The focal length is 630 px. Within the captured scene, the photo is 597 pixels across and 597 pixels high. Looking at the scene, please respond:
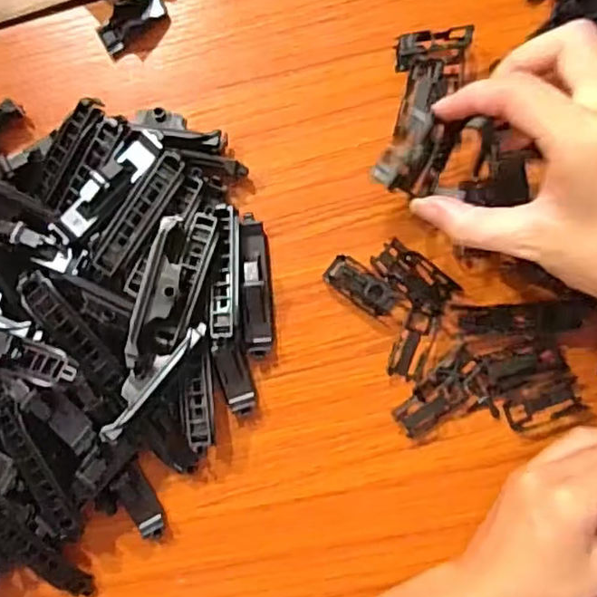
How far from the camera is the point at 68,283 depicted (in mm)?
335

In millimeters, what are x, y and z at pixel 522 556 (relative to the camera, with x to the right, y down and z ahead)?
(108, 126, 304)

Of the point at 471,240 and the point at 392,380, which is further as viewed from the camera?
the point at 392,380

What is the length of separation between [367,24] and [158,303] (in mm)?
200

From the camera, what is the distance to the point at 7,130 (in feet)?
1.222

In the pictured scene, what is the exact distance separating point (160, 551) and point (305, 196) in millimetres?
227

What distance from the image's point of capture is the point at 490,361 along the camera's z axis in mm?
363

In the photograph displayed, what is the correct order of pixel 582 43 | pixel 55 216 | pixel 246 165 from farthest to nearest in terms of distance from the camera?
pixel 246 165
pixel 55 216
pixel 582 43

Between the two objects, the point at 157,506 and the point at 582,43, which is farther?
the point at 157,506

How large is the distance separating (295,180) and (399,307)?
0.312 ft

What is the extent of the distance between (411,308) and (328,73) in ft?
0.470

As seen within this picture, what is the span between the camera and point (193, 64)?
384 millimetres

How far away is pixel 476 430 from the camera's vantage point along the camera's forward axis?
1.191 feet

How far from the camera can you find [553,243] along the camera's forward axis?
0.286 m

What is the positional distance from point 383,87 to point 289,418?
0.196m

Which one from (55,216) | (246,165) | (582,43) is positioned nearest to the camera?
(582,43)

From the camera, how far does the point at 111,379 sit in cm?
33.5

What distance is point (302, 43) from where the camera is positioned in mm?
389

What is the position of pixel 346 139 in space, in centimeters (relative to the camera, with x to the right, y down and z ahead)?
(2.5, -8.9, 38.4)

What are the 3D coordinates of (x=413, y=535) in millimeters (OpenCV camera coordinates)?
(66, 138, 358)

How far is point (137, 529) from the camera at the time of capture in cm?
35.3

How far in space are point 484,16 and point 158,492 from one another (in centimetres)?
32.6

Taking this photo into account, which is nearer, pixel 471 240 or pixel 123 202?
pixel 471 240
